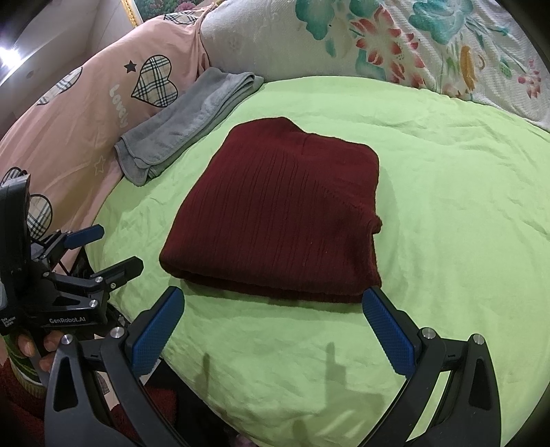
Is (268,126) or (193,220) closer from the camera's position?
(193,220)

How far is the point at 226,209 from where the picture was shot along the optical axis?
20.5 centimetres

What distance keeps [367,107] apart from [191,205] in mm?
396

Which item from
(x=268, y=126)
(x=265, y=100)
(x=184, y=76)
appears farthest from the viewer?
(x=184, y=76)

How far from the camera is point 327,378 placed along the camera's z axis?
140 mm

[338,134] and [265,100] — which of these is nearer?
[338,134]

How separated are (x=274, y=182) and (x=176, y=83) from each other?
693 mm

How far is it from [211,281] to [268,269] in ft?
0.279

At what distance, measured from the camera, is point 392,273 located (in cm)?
18.2

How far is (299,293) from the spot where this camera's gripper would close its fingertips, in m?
0.074

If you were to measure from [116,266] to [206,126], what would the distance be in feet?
1.618

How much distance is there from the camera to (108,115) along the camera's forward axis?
403 mm

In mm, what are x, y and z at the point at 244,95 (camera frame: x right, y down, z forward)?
(-80, -397, 552)

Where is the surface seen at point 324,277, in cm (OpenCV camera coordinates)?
(4.4, 4.3, 16.4)

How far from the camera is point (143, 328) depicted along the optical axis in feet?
0.232

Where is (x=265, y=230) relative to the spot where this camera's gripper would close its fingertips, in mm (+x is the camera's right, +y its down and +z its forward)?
(-6, -31, 62)

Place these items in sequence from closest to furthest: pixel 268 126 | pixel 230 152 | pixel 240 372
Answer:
pixel 240 372
pixel 230 152
pixel 268 126

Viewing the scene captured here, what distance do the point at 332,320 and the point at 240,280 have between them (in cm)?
9.2

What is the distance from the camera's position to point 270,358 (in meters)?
0.164

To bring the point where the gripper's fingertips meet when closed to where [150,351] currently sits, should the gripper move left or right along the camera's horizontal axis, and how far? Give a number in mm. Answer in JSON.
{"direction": "left", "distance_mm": 54}

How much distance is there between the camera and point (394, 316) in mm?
77

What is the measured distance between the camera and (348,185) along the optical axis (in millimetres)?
203

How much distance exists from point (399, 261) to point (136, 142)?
72.2 centimetres

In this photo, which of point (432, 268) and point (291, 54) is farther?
point (291, 54)

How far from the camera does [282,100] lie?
47.3 centimetres

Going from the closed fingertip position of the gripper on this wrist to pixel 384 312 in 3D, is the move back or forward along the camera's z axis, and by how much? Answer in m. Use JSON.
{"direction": "back", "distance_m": 0.046}

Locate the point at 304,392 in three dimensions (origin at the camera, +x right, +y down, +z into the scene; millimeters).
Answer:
(29, 145, 138)
